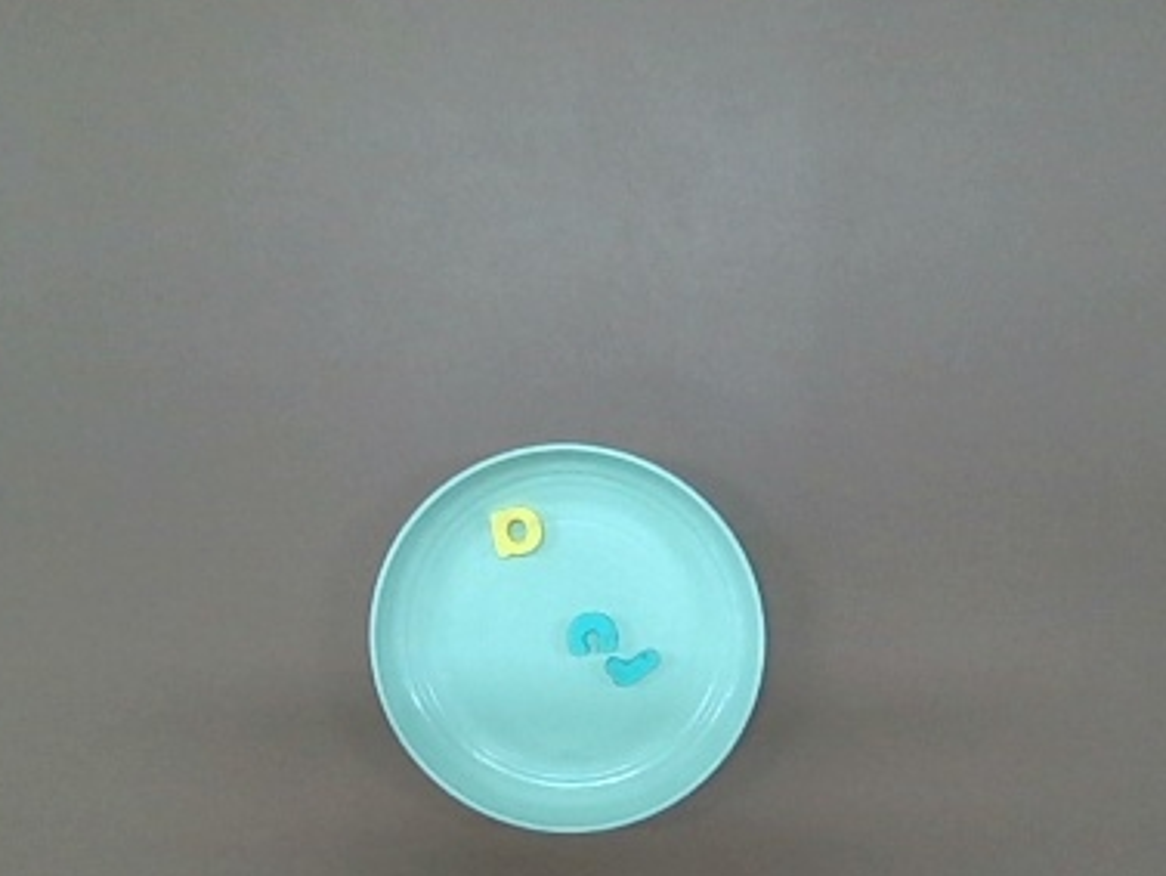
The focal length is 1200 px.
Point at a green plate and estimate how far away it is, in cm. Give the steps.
Position in the image: (567, 611)
Edges: (372, 639), (762, 639)
Apparent span = 762 − 372 = 390 px
Physical span ≈ 19.5 cm
Depth = focal length × physical span ÷ apparent span = 1200 × 19.5 ÷ 390 = 60.0 cm
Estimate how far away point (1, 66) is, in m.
0.579
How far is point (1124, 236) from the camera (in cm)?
58.3
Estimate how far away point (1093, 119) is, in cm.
57.4
